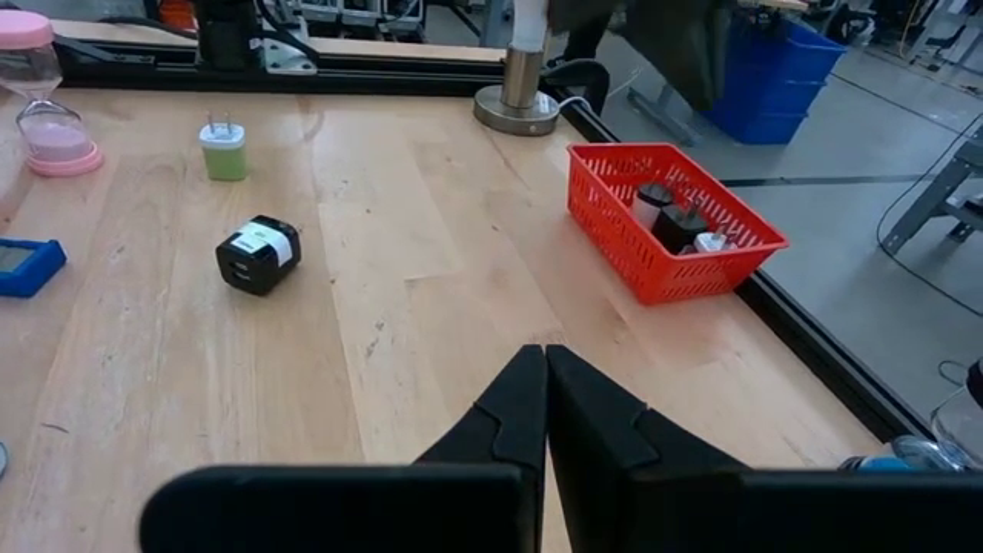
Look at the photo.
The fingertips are 14.9 centimeters off the table.
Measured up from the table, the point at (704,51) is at 15.8 centimeters.
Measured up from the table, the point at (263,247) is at 3.2 centimeters.
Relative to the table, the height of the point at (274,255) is 2.6 centimeters.
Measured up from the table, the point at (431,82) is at 1.5 centimeters.
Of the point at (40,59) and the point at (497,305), the point at (40,59) is higher.
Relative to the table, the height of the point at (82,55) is 2.7 centimeters.
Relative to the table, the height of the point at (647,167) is 3.8 centimeters.
